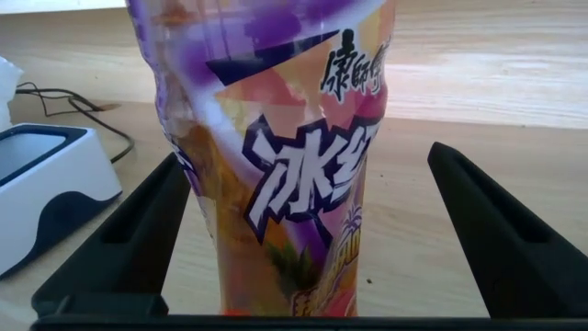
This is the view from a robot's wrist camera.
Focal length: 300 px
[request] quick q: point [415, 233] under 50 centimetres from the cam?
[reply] Yes
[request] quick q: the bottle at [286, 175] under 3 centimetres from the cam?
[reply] No
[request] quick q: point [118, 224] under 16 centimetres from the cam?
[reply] Yes
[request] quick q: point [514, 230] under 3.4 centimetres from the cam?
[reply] No
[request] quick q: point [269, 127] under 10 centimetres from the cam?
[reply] Yes
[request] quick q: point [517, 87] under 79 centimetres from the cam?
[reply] Yes
